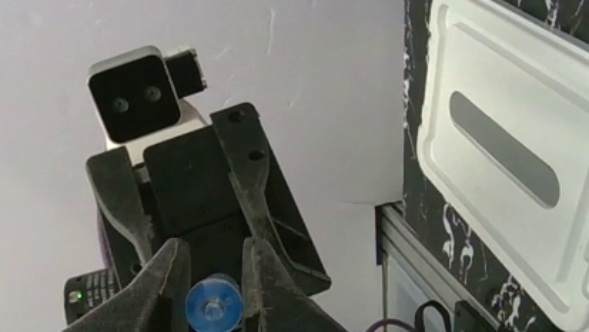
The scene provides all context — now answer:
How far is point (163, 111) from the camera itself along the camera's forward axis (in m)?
0.33

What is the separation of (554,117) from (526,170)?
2.22 inches

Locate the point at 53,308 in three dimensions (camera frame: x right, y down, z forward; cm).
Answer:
(-32.4, 19.2, 80.3)

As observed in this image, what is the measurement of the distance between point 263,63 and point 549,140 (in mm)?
374

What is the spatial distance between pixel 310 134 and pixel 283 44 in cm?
12.4

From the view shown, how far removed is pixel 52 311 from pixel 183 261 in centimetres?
75.7

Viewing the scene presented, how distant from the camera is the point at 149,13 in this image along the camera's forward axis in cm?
69.9

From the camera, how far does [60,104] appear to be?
2.327 ft

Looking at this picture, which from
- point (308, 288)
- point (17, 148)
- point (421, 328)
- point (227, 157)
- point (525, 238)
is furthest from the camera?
point (421, 328)

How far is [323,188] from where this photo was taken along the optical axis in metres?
0.84

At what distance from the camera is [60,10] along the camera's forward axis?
0.67 m

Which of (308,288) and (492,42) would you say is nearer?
(308,288)

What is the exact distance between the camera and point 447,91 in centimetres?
62.2

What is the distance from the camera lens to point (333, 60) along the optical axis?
77.8 cm

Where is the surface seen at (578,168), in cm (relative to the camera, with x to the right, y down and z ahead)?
(20.0, 0.2, 45.2)

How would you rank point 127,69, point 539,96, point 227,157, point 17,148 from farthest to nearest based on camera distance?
point 17,148
point 539,96
point 127,69
point 227,157

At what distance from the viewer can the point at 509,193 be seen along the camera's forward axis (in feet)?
1.77

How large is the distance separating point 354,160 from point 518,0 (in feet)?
1.19

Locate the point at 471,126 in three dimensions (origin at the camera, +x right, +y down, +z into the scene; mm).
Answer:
(162, -37, 586)

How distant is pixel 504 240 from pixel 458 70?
0.16 metres

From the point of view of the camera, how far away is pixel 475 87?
0.57m

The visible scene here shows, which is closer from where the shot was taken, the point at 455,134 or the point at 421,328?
the point at 455,134
